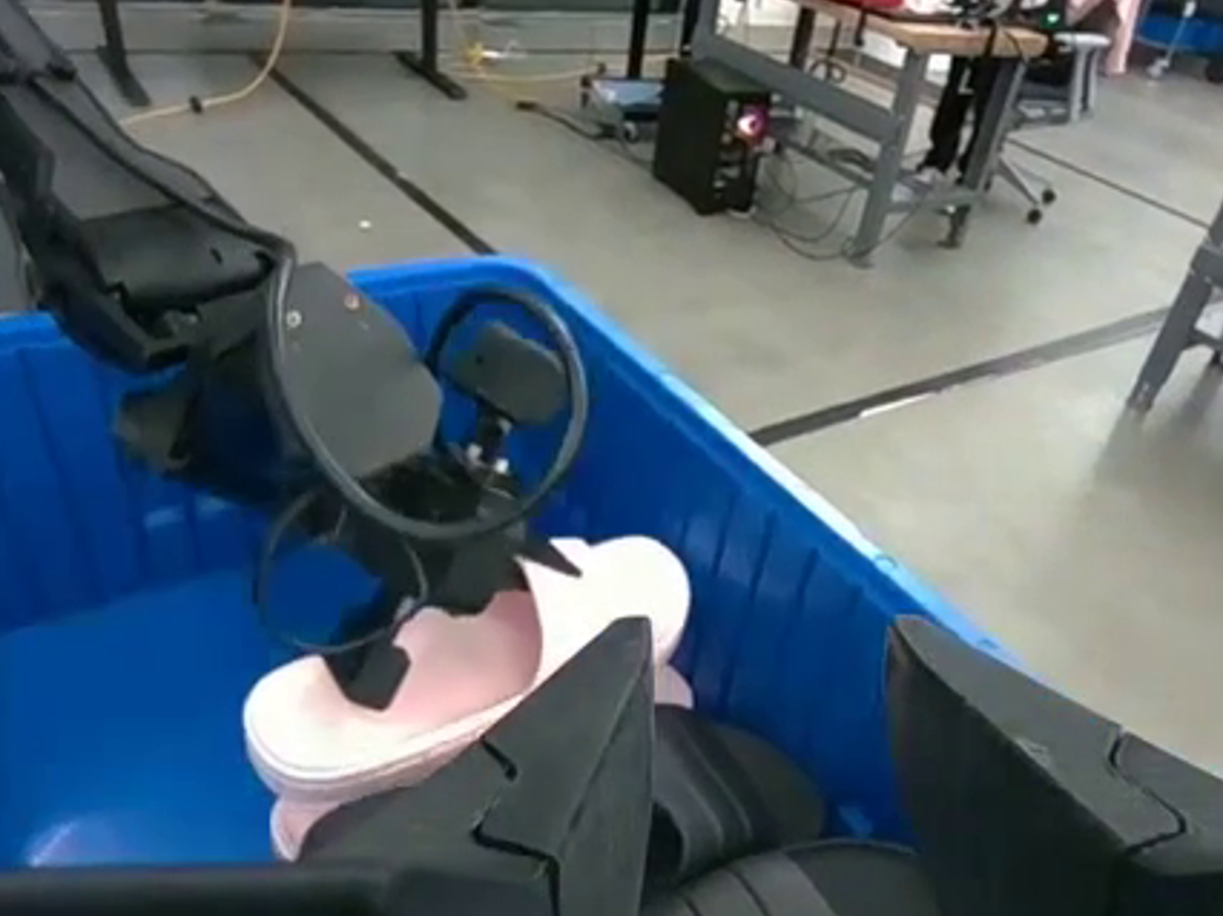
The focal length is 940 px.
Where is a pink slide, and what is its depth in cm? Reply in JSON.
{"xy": [340, 753], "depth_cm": 41.9}
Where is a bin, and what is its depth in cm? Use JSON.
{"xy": [33, 647], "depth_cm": 58.3}
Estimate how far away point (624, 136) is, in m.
4.228
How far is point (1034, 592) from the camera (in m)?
2.139
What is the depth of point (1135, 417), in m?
2.884
